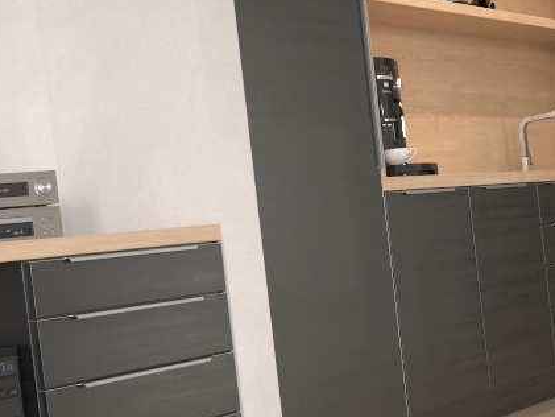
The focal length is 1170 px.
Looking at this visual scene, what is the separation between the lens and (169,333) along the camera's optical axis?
2.78 metres

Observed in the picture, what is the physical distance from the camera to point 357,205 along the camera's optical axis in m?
3.44

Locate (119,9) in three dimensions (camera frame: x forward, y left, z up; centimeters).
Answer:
(316, 42, 53)

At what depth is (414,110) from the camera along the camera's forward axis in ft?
15.9

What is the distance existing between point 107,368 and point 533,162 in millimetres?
3255

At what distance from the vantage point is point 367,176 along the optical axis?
3495 millimetres

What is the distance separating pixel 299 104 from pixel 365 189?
37 centimetres

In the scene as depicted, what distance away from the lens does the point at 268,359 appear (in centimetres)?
304

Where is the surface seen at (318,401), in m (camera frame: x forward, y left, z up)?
(3.19, -0.11, -0.53)

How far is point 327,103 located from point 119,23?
0.64m

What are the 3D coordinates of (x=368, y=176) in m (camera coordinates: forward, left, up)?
(3.50, -0.27, 0.09)

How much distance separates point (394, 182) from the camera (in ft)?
11.8

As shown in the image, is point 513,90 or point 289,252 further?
point 513,90

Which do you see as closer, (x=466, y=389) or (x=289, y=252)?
(x=289, y=252)

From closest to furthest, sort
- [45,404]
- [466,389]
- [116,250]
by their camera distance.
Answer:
[45,404] → [116,250] → [466,389]

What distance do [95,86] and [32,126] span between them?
0.23 meters

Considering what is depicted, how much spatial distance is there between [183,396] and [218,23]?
0.96 metres

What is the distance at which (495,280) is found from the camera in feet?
13.2

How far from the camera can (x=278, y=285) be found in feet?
10.2

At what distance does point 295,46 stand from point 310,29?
0.09 metres

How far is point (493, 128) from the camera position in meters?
5.36

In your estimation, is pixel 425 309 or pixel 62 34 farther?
pixel 425 309

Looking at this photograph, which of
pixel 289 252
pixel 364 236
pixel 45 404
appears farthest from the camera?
pixel 364 236
